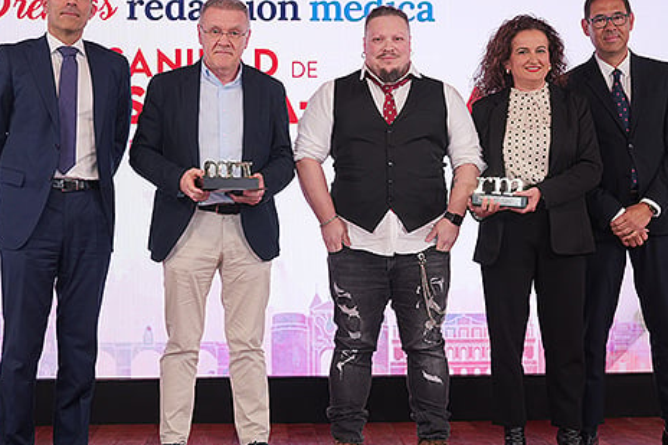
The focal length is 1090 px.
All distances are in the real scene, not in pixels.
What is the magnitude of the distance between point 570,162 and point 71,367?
1908mm

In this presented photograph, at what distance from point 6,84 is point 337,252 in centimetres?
127

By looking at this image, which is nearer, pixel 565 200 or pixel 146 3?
pixel 565 200

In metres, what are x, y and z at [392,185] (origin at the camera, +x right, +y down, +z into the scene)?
(0.21, -0.13, 3.88)

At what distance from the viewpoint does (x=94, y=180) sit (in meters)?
3.74

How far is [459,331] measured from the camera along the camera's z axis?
517 cm

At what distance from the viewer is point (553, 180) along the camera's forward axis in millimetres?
3869

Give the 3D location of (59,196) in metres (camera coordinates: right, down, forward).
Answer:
(-0.91, -0.09, 3.65)

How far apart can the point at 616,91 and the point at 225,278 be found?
1658mm

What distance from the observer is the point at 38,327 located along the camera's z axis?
3689mm

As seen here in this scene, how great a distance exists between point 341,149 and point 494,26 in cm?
157

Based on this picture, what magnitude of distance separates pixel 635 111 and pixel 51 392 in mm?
2860

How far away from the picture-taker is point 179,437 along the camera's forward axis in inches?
152

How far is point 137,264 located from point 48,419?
82 cm

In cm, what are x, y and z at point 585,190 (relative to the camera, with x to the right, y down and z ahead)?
(90, -11, 391)

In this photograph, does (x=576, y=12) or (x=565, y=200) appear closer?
(x=565, y=200)

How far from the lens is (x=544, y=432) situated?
477 centimetres

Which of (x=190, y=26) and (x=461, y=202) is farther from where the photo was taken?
(x=190, y=26)

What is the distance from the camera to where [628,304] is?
525 cm

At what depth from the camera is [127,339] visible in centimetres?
508

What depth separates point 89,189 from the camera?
371 centimetres
